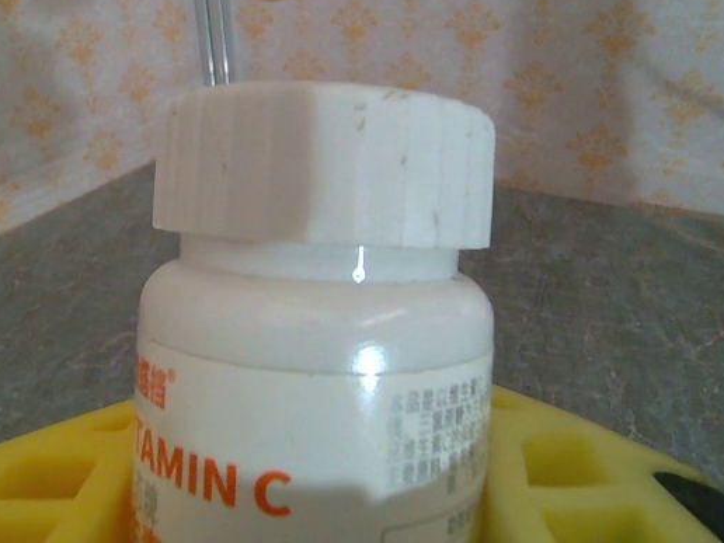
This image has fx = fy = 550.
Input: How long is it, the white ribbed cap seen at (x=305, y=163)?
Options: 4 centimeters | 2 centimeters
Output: 4 centimeters
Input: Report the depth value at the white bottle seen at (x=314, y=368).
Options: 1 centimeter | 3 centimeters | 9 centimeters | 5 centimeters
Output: 5 centimeters
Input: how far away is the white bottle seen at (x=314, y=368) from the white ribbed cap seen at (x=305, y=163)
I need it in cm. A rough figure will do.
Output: 2 centimeters.
